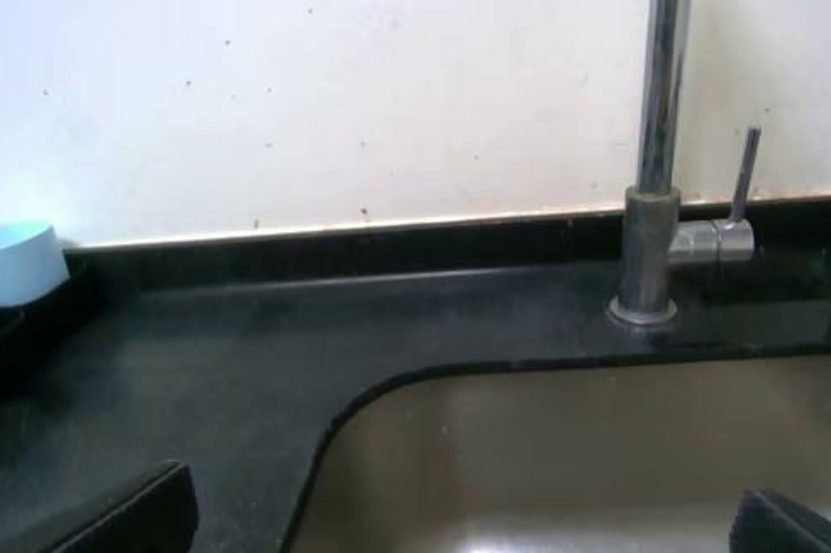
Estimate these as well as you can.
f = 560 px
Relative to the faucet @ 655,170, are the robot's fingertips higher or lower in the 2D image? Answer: lower
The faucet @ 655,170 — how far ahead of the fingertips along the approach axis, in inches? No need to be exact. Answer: 12 in
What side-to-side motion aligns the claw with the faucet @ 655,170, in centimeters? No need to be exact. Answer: right: 12 cm
